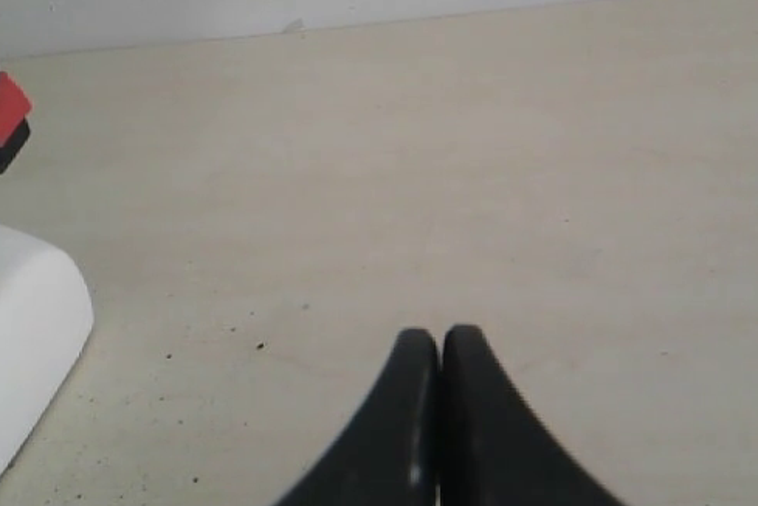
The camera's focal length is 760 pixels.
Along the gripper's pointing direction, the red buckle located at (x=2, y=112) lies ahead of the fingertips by 0.210m.
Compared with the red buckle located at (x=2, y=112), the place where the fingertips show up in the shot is lower.
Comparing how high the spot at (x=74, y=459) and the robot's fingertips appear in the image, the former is lower.
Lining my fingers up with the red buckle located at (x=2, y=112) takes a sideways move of 0.180m left.
